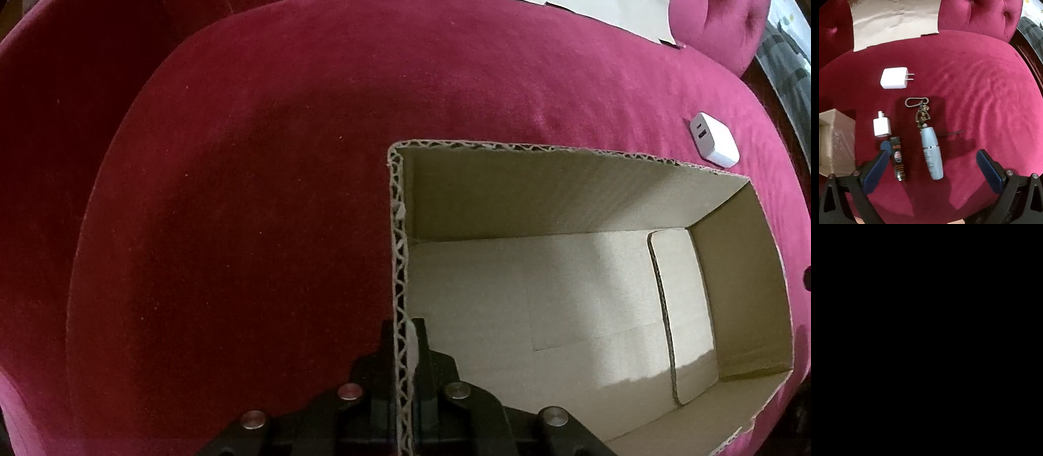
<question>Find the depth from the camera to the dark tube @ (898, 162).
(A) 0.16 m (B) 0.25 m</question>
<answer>(A)</answer>
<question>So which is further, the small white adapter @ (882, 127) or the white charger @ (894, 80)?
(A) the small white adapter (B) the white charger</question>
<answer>(B)</answer>
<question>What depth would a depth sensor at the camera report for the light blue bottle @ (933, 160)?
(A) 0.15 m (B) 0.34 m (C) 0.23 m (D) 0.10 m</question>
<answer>(A)</answer>
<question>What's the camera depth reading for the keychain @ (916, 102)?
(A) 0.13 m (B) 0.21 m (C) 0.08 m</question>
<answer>(B)</answer>
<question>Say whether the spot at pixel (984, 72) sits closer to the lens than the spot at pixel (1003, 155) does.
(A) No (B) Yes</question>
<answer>(A)</answer>
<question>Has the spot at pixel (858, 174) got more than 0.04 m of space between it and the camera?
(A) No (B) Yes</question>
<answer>(B)</answer>
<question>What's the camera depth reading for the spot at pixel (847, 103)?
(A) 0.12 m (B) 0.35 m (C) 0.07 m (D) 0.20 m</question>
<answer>(D)</answer>
